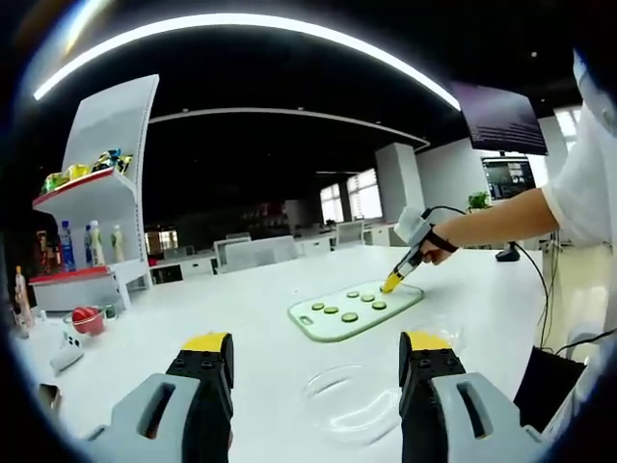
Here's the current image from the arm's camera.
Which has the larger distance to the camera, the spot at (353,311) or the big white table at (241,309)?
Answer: The big white table.
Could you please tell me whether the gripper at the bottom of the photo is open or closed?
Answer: It is open.
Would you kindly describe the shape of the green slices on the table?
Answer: The green slices are round, like flat discs.
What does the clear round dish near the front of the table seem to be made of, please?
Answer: Clear plastic or glass.
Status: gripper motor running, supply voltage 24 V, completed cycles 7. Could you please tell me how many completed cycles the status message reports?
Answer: 7 cycles.
